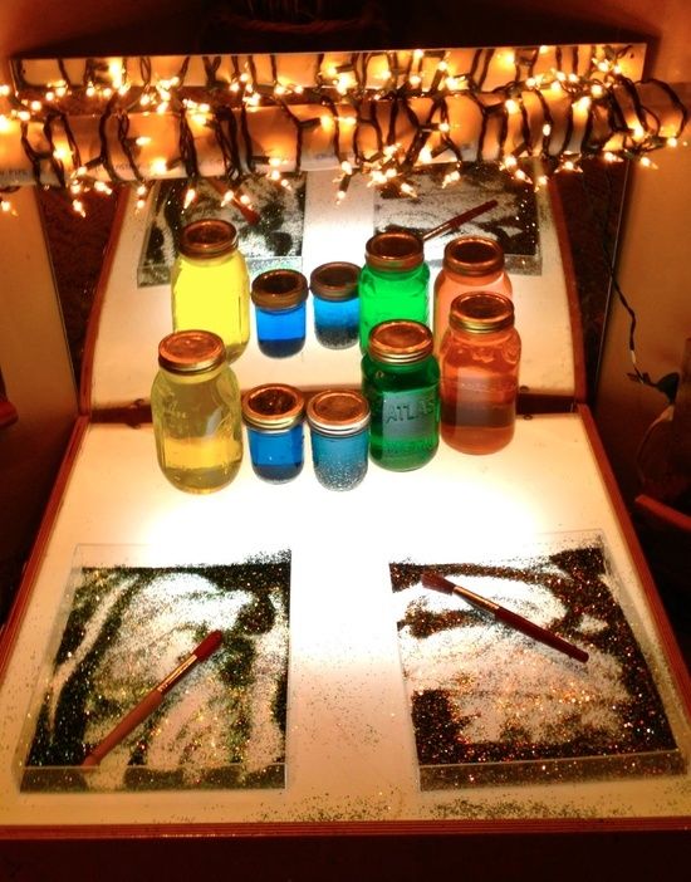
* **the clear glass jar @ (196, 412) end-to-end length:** 17 cm
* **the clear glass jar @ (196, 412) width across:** 9 cm
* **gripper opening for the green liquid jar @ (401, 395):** 8 cm
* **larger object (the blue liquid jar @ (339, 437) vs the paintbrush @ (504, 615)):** The paintbrush
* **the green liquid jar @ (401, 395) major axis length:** 16 cm
